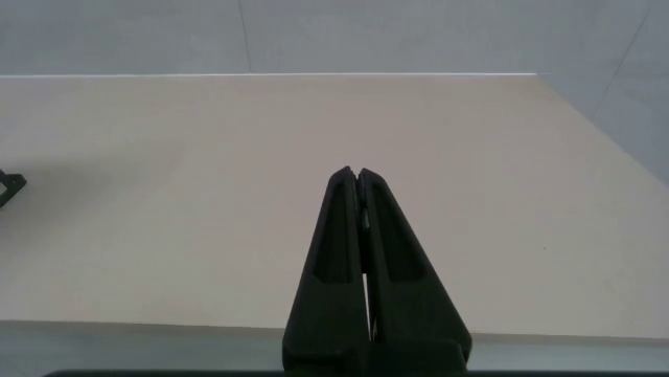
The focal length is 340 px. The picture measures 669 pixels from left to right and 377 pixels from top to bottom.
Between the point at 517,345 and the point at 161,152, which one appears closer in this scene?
the point at 517,345

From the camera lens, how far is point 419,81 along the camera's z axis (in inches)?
27.20

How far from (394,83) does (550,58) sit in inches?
13.90

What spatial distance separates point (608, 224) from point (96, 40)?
968 mm

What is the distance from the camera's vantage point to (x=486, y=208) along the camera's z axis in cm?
41.9

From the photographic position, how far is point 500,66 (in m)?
0.74

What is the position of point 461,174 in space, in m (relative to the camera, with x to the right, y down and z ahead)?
(0.180, -0.020, 0.469)

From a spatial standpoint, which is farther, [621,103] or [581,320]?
[621,103]

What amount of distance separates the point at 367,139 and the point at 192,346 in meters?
0.36

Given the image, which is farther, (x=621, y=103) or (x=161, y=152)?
(x=621, y=103)

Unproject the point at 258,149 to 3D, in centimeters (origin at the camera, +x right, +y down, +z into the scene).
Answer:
(-11.0, -6.0, 51.6)

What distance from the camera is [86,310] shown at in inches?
13.01

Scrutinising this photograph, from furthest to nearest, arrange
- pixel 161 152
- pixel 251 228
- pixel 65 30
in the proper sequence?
pixel 65 30
pixel 161 152
pixel 251 228

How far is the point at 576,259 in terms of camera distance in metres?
0.36

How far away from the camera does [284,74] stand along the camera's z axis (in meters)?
0.71

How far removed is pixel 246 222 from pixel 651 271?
0.44m

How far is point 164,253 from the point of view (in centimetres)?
37.7

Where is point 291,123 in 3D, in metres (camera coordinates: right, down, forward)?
(-0.067, -0.110, 0.568)

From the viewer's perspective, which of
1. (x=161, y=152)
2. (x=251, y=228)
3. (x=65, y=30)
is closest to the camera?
(x=251, y=228)

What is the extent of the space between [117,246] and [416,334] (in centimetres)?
41.4

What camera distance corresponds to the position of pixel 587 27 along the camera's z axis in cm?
67.8

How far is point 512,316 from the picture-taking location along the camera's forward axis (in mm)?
314

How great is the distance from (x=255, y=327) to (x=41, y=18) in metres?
0.82
